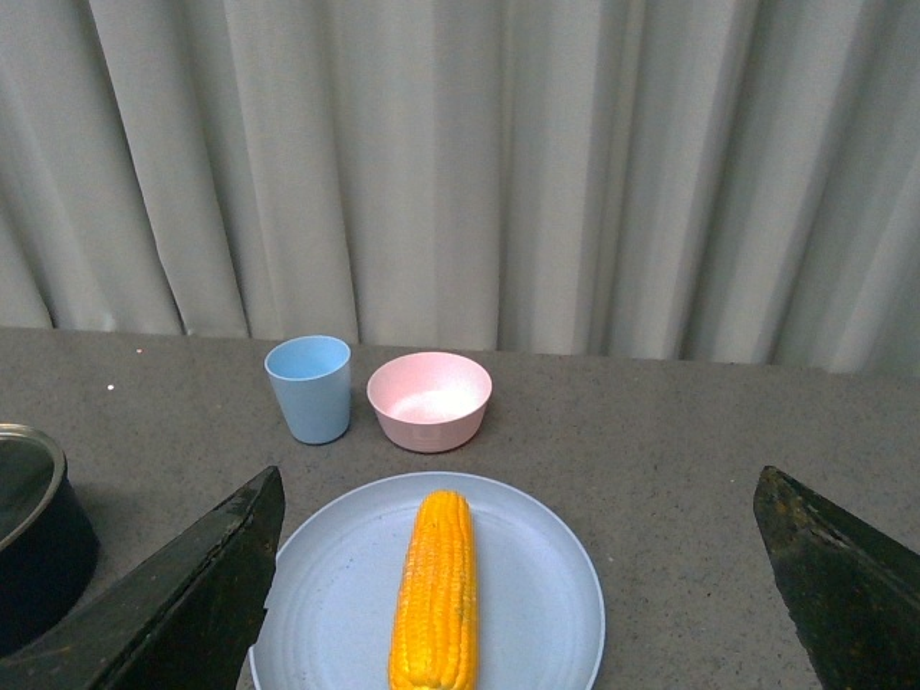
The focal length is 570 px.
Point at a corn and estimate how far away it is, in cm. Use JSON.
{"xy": [434, 590], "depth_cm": 34.9}
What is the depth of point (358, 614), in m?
0.38
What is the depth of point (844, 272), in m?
0.62
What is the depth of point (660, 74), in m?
0.56
